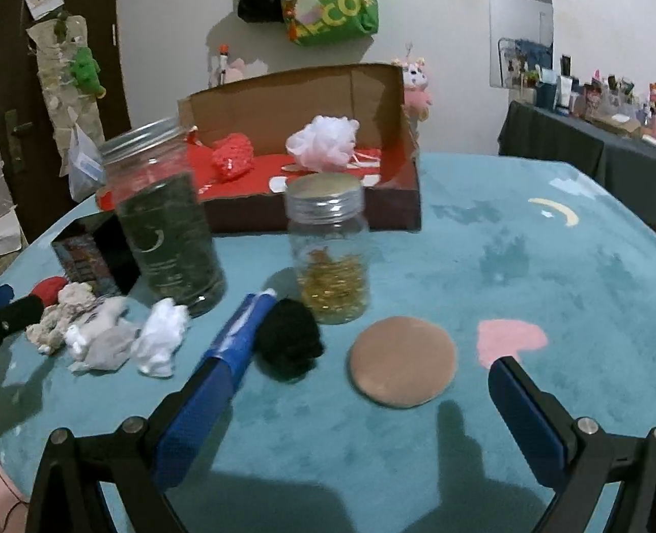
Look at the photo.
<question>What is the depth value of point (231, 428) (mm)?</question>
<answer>130 mm</answer>
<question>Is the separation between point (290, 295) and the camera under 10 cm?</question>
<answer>No</answer>
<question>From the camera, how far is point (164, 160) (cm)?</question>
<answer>14.8 cm</answer>
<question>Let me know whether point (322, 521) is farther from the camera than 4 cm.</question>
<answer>Yes</answer>
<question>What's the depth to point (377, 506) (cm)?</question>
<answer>9.4 cm</answer>
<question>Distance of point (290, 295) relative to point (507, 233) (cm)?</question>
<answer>18.9 cm</answer>
